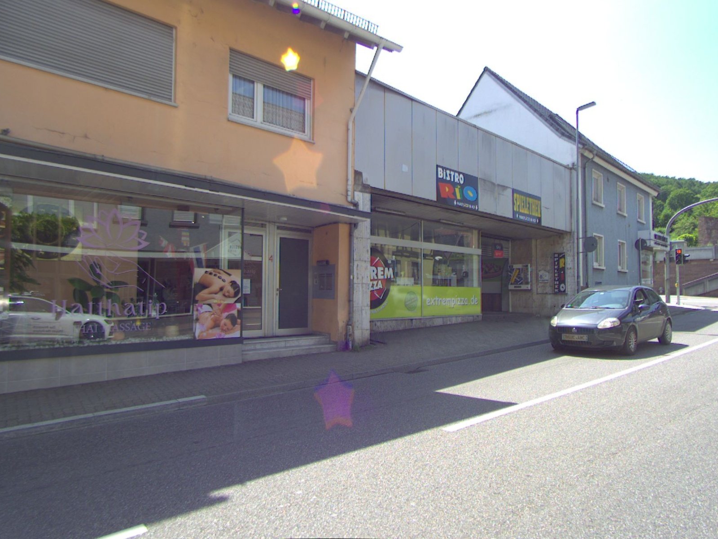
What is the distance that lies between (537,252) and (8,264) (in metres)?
18.1

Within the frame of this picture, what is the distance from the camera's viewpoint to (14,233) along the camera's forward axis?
247 inches

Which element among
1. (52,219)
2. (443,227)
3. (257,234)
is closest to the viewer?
(52,219)

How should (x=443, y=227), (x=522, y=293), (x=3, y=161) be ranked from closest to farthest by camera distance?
(x=3, y=161)
(x=443, y=227)
(x=522, y=293)

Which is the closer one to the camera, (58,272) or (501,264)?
(58,272)

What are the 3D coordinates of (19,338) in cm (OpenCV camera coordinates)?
(-494, 96, 615)

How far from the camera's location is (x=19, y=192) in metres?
7.49

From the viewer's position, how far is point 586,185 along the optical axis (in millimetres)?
19813

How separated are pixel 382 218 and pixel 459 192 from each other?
102 inches

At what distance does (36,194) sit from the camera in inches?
300

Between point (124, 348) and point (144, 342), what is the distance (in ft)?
0.98

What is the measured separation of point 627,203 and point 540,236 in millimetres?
8112

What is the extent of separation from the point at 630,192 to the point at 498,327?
1599 centimetres

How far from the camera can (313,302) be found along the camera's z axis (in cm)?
1035

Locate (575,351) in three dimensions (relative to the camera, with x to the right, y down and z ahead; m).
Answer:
(4.73, 1.73, 9.95)

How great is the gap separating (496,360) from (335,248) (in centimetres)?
401

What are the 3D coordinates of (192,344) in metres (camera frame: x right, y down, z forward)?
(-2.89, 1.24, 7.48)

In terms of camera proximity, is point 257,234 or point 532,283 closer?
point 257,234

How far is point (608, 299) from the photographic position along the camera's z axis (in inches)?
482

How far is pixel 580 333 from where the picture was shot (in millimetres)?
10254

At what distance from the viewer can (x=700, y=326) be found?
47.5 feet

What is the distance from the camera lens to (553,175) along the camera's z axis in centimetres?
1750

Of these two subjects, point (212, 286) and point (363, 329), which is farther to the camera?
point (363, 329)
